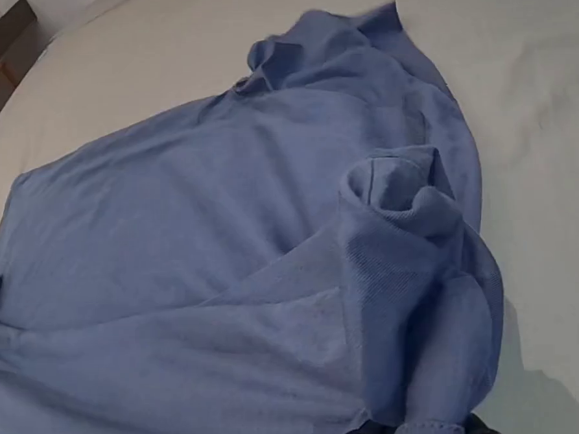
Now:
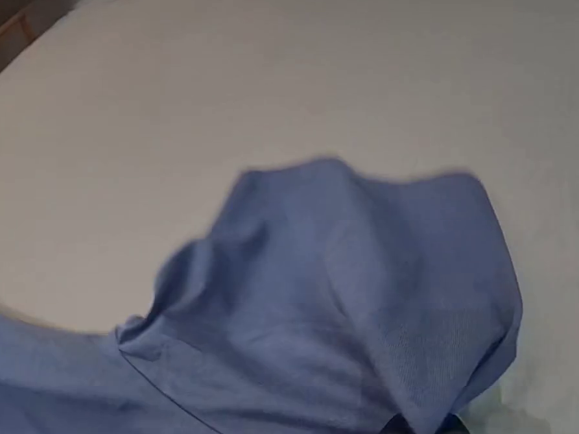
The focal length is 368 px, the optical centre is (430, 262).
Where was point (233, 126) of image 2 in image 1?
[250, 40]
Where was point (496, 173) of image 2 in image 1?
[422, 19]
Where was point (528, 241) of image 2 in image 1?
[445, 43]
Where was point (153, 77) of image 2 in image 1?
[172, 39]
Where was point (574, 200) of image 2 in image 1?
[474, 21]
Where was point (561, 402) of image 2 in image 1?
[478, 102]
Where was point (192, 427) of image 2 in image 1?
[265, 157]
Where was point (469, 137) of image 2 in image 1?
[402, 7]
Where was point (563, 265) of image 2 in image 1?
[469, 48]
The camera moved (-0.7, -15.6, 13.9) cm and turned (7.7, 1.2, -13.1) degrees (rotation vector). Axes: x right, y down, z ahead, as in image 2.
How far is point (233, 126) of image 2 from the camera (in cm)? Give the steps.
In image 1: (250, 40)
Lens distortion: too large to triangulate
Depth by eye ~ 26.3 cm
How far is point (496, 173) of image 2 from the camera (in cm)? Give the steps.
In image 1: (422, 19)
Lens distortion: too large to triangulate
Depth by eye ~ 25.1 cm
